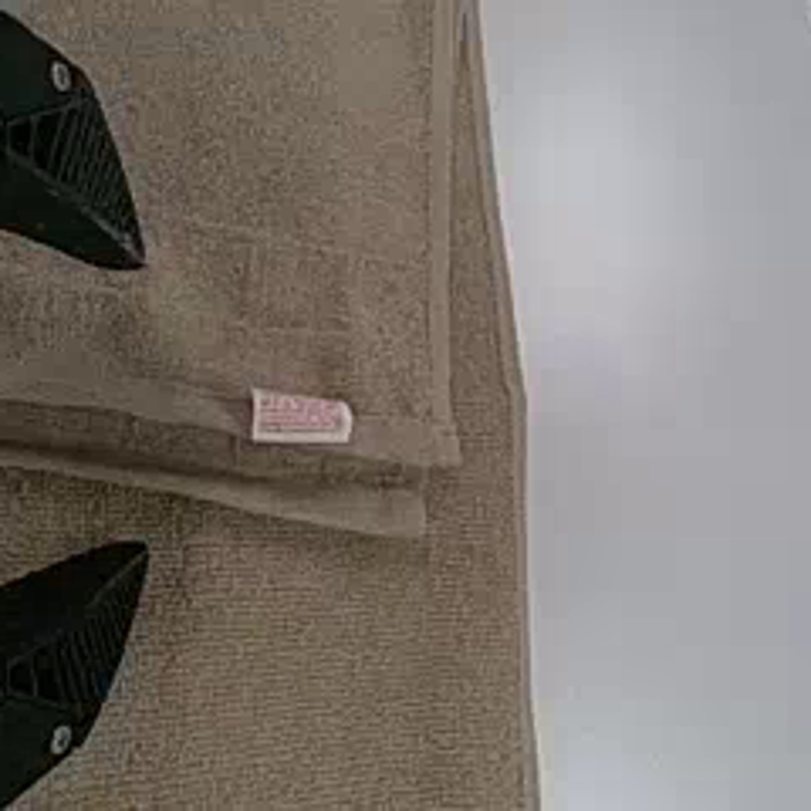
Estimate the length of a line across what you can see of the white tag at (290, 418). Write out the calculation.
True size ~ 2.9 cm
Opposite edges: (256, 415), (353, 424)
Size in the image = sqrt((353 - 256)**2 + (424 - 415)**2) = 97 px
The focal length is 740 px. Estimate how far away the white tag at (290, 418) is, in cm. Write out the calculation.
Distance from the camera = focal length * true size / size in the image = 740 * 2.9 / 97 = 22.1 cm
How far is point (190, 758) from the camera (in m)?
0.190
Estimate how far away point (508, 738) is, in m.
0.223
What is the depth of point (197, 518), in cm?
20.9
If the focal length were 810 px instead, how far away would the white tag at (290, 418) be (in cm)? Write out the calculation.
Distance from the camera = focal length * true size / size in the image = 810 * 2.9 / 97 = 24.2 cm
